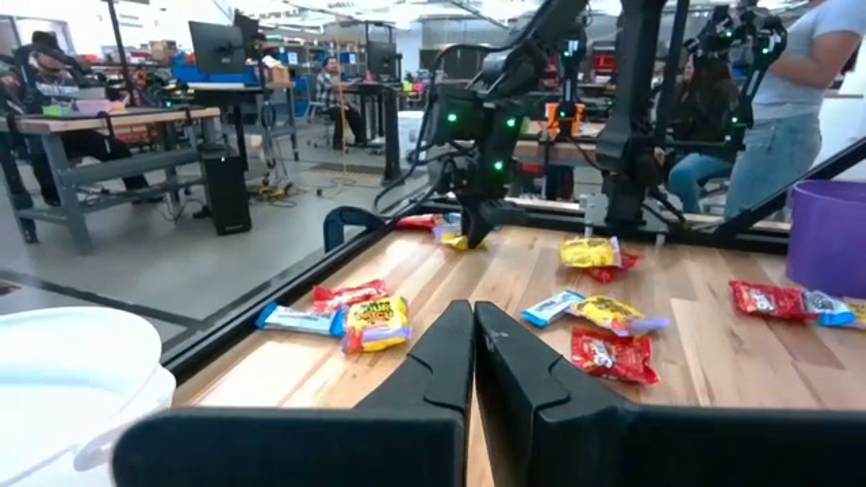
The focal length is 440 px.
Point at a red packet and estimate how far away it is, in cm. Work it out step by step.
Position in the image: (614, 357)
Edges: (571, 350), (649, 360)
Apparent span = sqrt((649 - 571)^2 + (360 - 350)^2) = 79 px
Physical span ≈ 6.7 cm
Distance = focal length * physical span / apparent span = 440 * 6.7 / 79 = 37.3 cm
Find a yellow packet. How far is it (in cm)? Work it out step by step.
Position in the image: (585, 252)
Edges: (560, 252), (619, 252)
Apparent span = 619 - 560 = 59 px
Physical span ≈ 7.5 cm
Distance = focal length * physical span / apparent span = 440 * 7.5 / 59 = 55.9 cm
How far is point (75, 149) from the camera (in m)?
3.017
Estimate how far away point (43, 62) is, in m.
2.868
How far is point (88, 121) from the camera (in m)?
2.773
